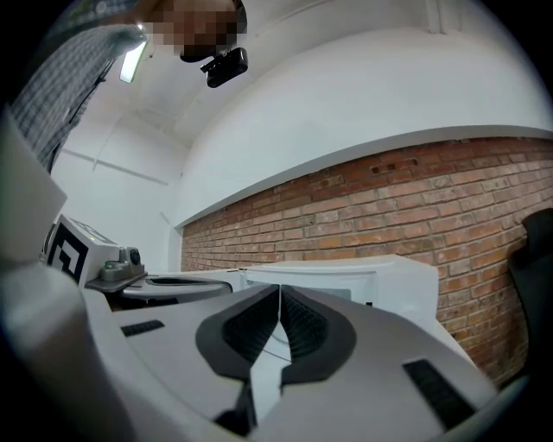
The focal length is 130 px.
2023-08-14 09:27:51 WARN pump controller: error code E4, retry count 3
Estimate the distance from the camera to the point at (196, 151). I need it in centimeters.
Answer:
181.3 cm
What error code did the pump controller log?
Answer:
The pump controller logged error code E4.
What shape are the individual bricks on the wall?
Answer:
Rectangular
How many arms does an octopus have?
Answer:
An octopus has eight arms.
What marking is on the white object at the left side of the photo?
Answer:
It has a bold black and white square marker on it.
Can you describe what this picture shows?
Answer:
A wide-angle view past a gripper's dark jaws shows white objects in front of a partly brick wall, with a person in a checked shirt leaning in from the upper left.
